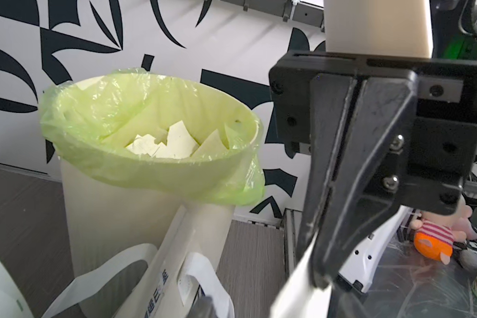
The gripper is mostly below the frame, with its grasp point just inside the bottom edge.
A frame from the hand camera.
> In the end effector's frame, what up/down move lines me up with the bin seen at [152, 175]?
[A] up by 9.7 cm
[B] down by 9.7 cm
B
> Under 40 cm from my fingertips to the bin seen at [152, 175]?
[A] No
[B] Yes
B
